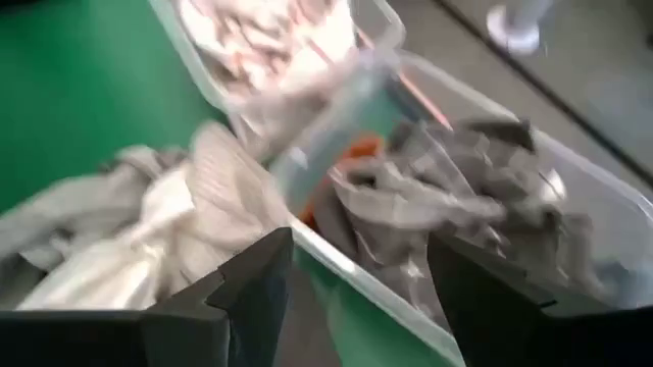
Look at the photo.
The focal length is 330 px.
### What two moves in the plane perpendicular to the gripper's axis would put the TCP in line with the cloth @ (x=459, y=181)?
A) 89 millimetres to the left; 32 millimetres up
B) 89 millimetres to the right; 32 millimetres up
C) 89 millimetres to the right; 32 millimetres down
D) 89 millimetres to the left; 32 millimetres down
C)

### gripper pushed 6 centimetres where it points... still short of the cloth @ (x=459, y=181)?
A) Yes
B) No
A)

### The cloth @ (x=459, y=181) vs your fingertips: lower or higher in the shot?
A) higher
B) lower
A)

